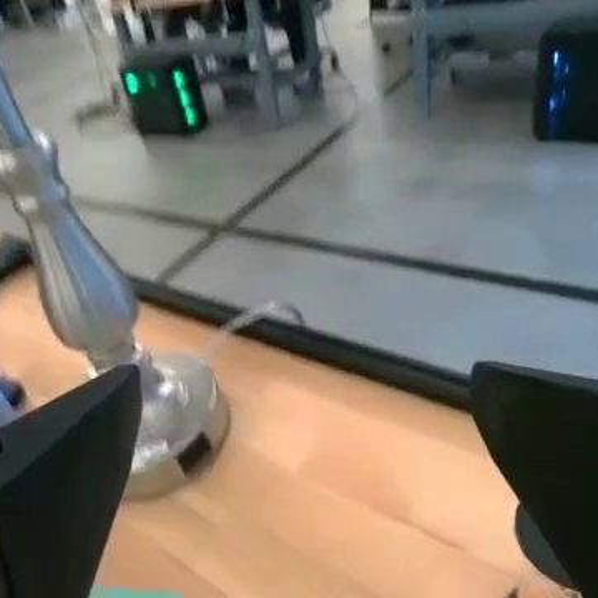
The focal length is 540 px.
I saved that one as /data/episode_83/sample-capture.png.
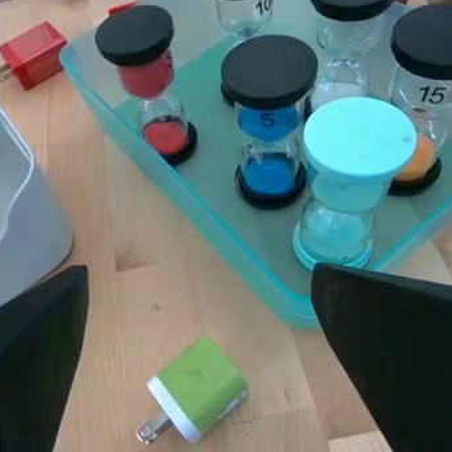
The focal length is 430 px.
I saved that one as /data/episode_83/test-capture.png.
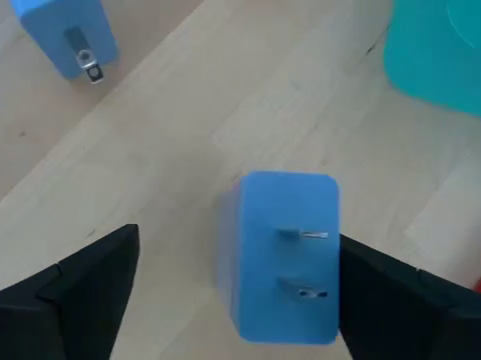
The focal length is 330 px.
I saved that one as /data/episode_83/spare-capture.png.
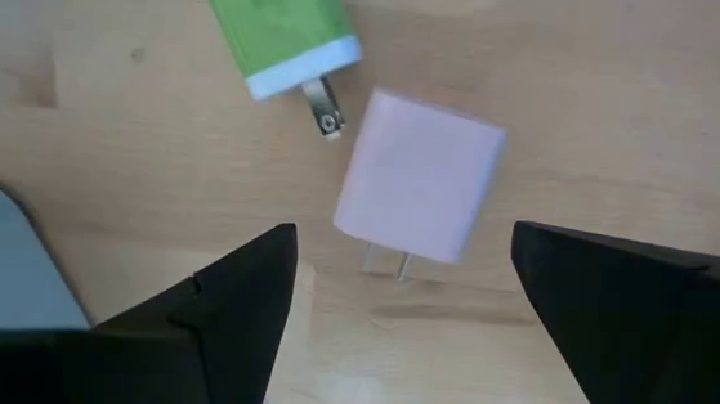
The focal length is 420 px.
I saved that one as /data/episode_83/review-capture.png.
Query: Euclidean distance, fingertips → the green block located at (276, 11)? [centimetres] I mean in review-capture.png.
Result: 6.8 cm.
